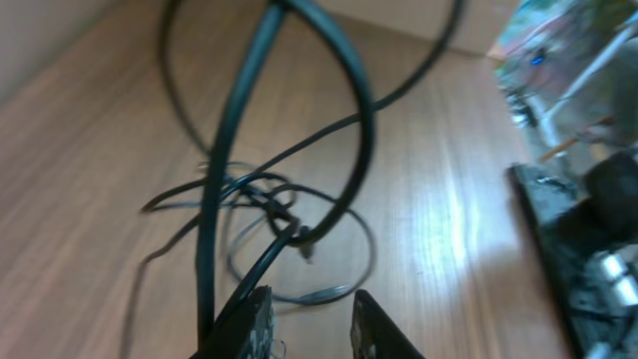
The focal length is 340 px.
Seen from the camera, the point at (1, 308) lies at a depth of 29.3 cm.
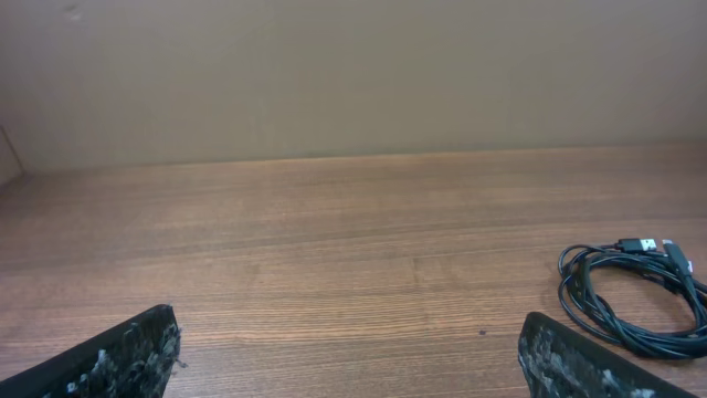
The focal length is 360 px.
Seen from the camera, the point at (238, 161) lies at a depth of 61.9 cm.
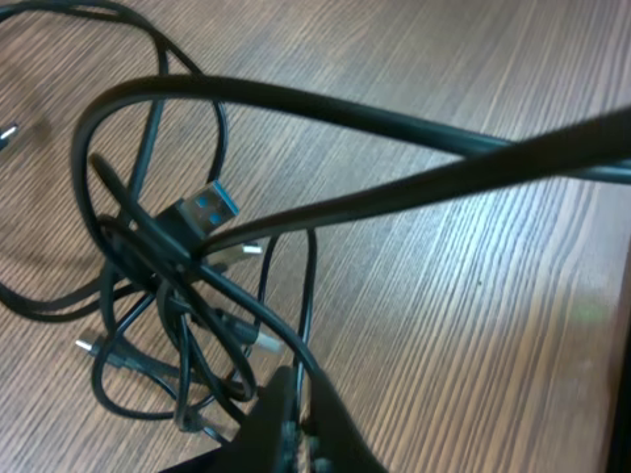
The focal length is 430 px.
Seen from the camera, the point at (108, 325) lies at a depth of 19.0 cm.
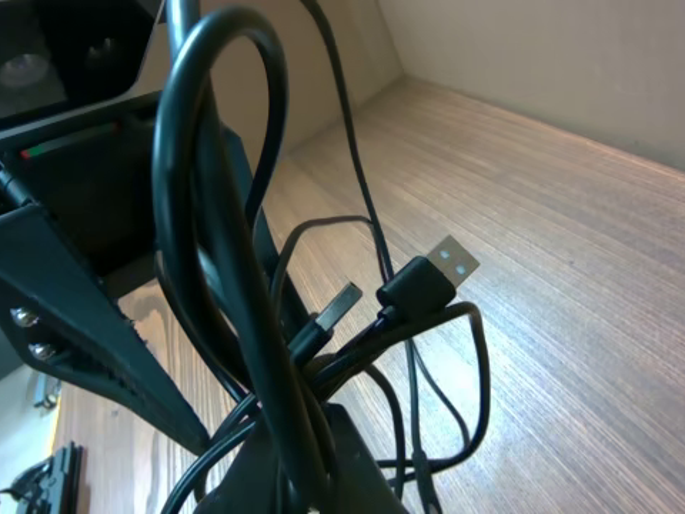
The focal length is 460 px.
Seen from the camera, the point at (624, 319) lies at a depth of 39.1 cm.
